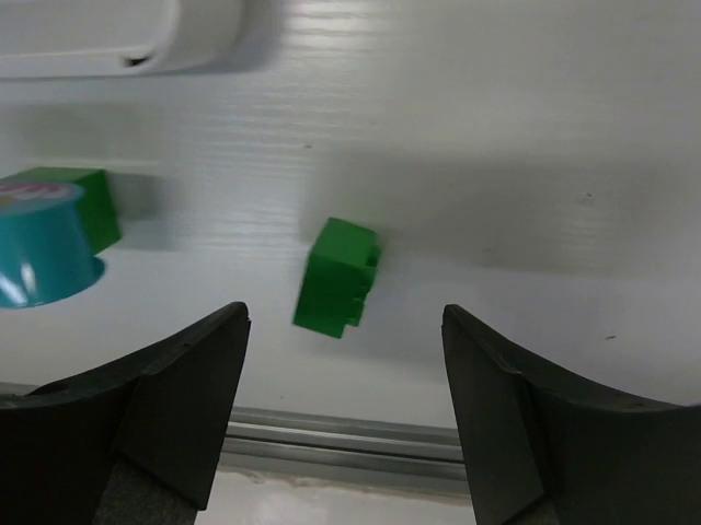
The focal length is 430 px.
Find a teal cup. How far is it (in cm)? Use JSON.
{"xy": [37, 241], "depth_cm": 13.7}
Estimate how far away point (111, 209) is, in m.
0.18
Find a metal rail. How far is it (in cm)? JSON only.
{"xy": [340, 432], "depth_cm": 22.1}
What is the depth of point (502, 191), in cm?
15.2
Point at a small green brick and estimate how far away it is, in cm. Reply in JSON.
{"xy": [338, 277], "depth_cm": 14.4}
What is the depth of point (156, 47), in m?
0.11
